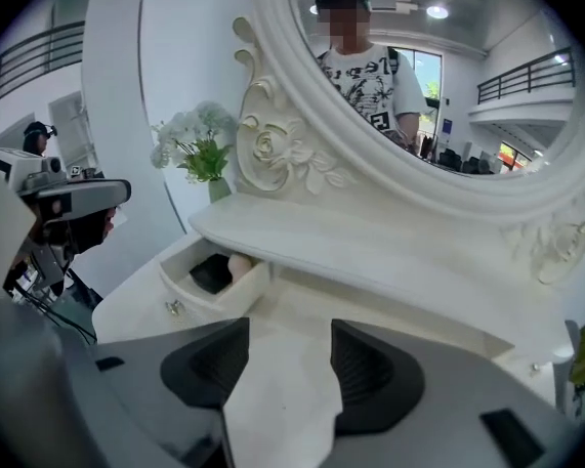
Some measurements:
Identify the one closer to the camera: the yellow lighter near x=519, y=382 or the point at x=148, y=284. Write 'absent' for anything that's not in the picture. absent
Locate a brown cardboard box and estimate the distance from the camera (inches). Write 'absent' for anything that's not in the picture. absent
The small vanity drawer near x=192, y=296 — depth? In inches, please. Write 'absent' for anything that's not in the picture. Roughly 5.5 in.
Where along the depth axis is the point at x=149, y=305, counting from the camera? In inches, please. The point at x=149, y=305 sits about 7.7 in away.
